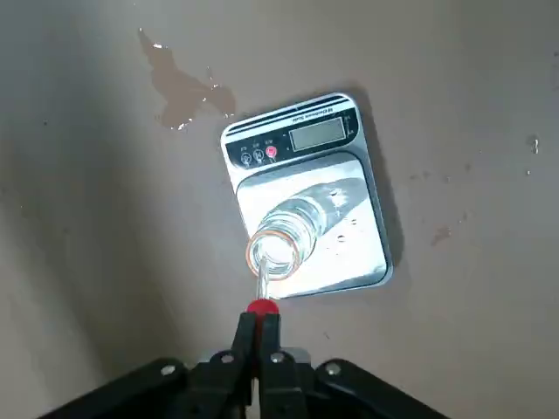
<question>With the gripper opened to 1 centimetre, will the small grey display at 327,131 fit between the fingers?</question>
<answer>No</answer>
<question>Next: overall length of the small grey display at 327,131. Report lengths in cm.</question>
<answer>It's about 5.3 centimetres long.</answer>
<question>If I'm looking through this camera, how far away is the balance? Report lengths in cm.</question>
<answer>Looks like 34.4 centimetres.</answer>
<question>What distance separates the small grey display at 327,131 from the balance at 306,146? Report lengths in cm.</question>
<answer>approx 2.6 centimetres</answer>
